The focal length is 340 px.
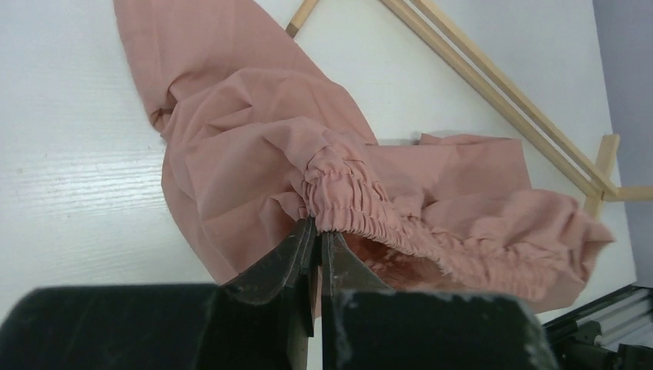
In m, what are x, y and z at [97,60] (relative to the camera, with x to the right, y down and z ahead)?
(-0.208, -0.114, 0.294)

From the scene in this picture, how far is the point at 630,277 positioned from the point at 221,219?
0.821m

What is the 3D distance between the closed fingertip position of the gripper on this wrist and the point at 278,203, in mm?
36

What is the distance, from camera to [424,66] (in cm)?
46.1

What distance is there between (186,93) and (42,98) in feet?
0.374

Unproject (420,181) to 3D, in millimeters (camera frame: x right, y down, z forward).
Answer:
(100, -8, 371)

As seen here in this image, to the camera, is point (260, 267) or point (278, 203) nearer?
point (260, 267)

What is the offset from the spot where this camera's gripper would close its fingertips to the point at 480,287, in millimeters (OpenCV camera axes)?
(114, 56, 95)

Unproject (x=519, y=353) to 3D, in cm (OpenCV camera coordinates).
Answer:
(1.7, 1.5, 3.0)

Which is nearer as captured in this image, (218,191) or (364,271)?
(364,271)

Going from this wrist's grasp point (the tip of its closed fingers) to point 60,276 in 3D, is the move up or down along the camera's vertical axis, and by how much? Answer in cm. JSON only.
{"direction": "down", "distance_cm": 5.5}

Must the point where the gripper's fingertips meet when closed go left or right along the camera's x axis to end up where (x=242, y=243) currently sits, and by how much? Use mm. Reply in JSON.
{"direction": "left", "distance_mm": 46}

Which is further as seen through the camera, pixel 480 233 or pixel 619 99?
pixel 619 99

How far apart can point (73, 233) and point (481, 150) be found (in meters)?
0.437

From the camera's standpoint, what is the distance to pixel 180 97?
0.964ft

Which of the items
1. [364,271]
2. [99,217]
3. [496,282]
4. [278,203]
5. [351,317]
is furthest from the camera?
[99,217]

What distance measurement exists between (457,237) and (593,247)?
0.133 metres

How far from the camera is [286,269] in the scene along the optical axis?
88mm

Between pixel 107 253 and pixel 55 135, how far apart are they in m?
0.108

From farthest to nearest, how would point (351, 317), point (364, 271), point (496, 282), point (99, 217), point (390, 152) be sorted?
point (390, 152) → point (99, 217) → point (496, 282) → point (364, 271) → point (351, 317)

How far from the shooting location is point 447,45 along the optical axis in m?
0.465

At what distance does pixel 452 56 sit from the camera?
469mm

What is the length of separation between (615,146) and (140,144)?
2.576 ft

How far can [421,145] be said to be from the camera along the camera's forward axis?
390 millimetres

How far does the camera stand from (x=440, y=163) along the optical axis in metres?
0.392

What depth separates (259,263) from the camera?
0.304 ft

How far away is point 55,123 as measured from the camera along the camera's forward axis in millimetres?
278
